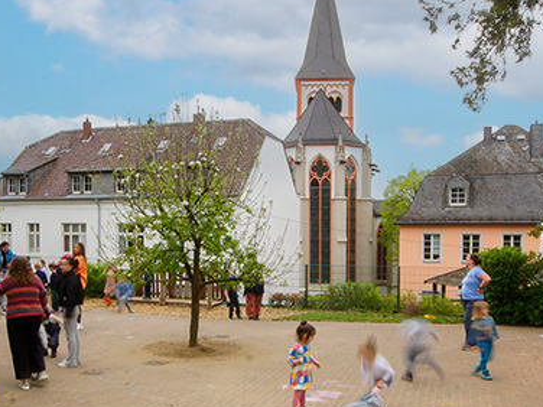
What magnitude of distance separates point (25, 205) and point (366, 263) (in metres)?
29.9

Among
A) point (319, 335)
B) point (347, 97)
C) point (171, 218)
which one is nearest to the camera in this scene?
point (171, 218)

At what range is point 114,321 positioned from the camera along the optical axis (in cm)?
1628

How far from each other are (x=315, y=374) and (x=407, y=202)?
59.6 m

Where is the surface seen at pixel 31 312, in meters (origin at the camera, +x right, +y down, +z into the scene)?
(-3.03, 1.38, 8.44)

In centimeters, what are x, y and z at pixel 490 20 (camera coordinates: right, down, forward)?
(412, -343, 1241)

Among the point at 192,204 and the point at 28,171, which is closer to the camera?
the point at 192,204

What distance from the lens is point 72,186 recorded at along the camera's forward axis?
41297 millimetres

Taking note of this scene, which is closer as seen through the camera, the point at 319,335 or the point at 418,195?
the point at 319,335

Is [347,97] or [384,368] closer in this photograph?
[384,368]

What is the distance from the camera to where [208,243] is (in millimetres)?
11006

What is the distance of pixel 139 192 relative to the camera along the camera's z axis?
11.7m

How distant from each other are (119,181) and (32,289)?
15.2 feet

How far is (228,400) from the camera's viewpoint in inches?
323

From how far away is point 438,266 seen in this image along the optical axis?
133 feet

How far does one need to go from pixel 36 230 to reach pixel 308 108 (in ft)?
100

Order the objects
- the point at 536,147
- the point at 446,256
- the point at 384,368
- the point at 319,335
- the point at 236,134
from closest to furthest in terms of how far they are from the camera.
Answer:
the point at 384,368 < the point at 319,335 < the point at 236,134 < the point at 446,256 < the point at 536,147

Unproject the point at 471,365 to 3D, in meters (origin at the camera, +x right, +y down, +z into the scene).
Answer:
(3.26, 2.65, 10.67)

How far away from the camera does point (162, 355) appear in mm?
11228

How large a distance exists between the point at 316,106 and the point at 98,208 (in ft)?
95.9

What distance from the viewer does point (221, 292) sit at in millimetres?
22481

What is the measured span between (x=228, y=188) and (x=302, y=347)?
6.49m

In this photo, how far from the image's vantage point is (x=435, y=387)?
29.4 feet
